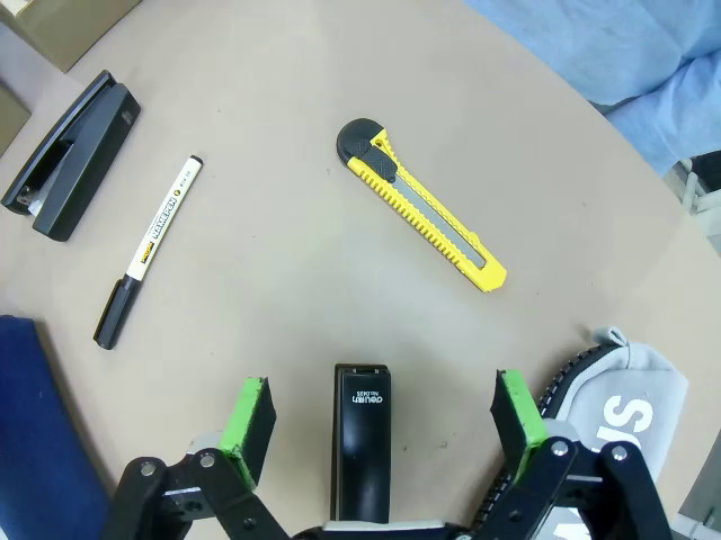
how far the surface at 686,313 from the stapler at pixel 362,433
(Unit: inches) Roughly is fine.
~12 inches
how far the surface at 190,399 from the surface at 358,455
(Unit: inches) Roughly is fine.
~4 inches
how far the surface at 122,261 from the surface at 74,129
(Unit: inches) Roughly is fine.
~4 inches
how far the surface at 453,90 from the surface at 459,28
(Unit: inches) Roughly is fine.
~3 inches
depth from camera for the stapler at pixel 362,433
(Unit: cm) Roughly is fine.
~21 centimetres
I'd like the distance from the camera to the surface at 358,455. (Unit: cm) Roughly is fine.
~20 centimetres
